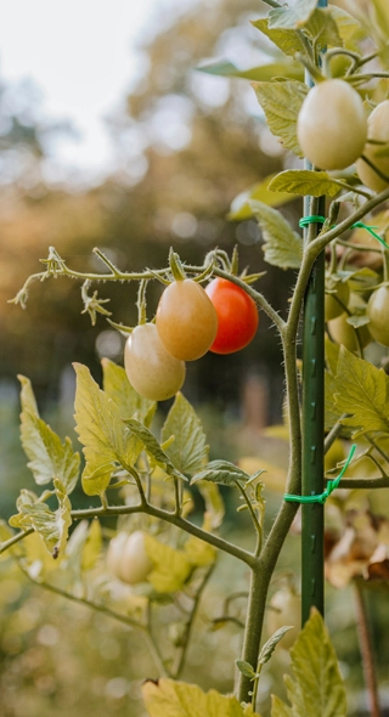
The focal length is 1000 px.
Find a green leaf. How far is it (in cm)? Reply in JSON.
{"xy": [101, 433], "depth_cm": 46.7}
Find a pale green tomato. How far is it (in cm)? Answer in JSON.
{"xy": [332, 125], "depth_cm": 39.0}
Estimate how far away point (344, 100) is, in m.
0.390
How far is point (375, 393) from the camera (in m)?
0.474
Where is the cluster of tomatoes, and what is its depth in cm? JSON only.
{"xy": [187, 333], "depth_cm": 46.4}
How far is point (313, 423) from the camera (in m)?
0.481
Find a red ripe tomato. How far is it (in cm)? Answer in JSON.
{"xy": [232, 316], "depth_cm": 50.8}
